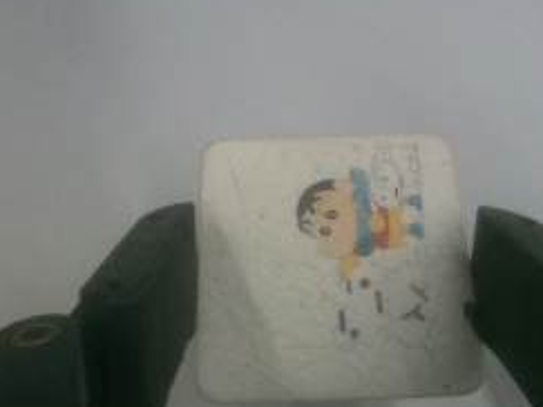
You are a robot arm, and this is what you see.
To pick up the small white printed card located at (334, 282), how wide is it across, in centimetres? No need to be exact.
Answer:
5 centimetres
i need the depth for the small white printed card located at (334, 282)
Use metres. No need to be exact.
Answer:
0.09 metres
